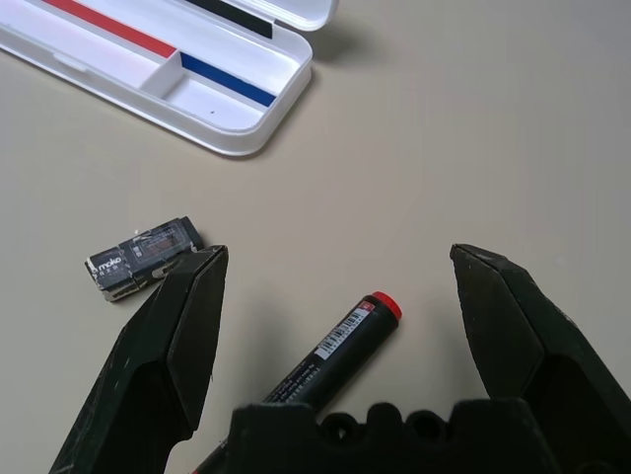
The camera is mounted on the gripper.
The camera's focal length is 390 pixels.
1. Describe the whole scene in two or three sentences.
A gripper with two dark fingers is over a plain beige surface, with a black marker with a red end lying between the fingers. A small dark eraser-like block with a worn wrapper lies to the left. An open white plastic case with red, blue and black strips inside is at the top left.
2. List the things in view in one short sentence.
There is an open white case, a small dark block with a printed wrapper, a black and red marker, and the gripper's dark fingers above a beige surface.
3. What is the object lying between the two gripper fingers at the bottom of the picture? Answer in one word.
Marker
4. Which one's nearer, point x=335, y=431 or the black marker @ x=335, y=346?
point x=335, y=431
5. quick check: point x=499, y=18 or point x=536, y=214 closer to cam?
point x=536, y=214
